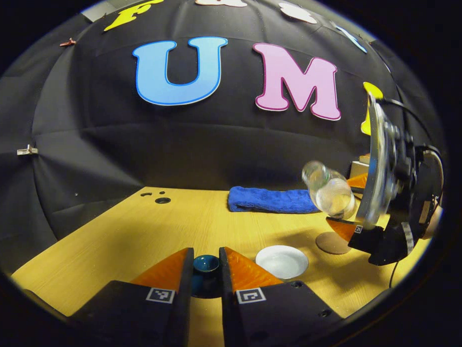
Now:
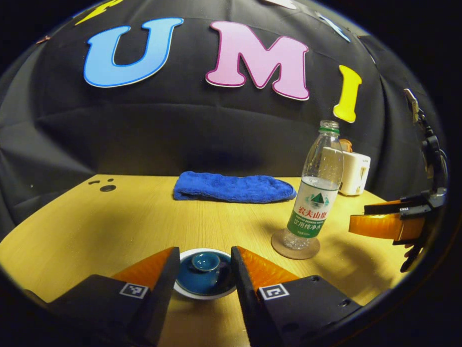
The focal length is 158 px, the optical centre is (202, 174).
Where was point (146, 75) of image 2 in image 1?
[202, 97]
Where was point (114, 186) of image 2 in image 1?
[169, 199]
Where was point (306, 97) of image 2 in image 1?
[338, 117]
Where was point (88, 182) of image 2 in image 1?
[140, 194]
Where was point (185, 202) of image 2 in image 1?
[240, 214]
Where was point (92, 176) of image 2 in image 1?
[141, 188]
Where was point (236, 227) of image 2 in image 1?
[286, 235]
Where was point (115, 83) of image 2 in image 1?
[172, 102]
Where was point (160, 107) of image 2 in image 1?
[215, 127]
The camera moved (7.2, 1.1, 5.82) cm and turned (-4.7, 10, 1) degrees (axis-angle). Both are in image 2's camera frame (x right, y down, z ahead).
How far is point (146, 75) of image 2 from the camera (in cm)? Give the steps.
Same point in image 1: (202, 97)
Lens distortion: too large to triangulate
Depth by eye: about 32.4 cm
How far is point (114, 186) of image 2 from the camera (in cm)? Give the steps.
Same point in image 1: (169, 199)
Lens distortion: too large to triangulate
Depth by eye: about 45.3 cm
